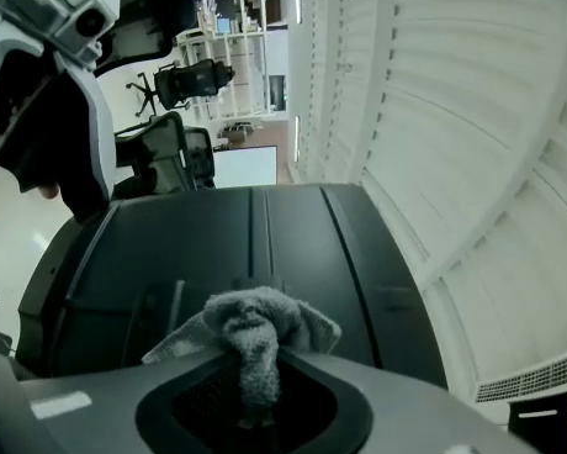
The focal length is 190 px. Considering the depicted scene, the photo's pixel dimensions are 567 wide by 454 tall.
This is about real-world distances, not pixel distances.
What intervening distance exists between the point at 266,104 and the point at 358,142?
3035 millimetres

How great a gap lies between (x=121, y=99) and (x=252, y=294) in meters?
2.717

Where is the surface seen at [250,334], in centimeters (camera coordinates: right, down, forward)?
(-1.6, 5.4, 8.3)

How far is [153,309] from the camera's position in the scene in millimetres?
110

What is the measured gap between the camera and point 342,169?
10.113ft

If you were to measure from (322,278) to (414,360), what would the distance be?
16.3 cm

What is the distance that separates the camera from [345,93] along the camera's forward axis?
2634 millimetres

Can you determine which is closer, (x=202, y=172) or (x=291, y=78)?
(x=202, y=172)

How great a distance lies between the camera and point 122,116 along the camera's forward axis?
1514 millimetres

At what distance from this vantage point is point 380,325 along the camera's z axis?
199mm

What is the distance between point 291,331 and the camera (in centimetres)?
9.6

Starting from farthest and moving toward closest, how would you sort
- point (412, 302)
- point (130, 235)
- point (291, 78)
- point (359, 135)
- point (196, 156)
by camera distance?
point (291, 78) > point (359, 135) > point (196, 156) > point (130, 235) > point (412, 302)

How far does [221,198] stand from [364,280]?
0.929 ft

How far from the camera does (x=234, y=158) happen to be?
87.61 inches

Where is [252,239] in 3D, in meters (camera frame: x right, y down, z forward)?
(-0.046, 0.019, 0.271)

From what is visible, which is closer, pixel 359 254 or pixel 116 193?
pixel 359 254

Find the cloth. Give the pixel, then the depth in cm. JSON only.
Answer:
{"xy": [255, 315], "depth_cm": 9.0}

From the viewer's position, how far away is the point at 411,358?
0.577 ft
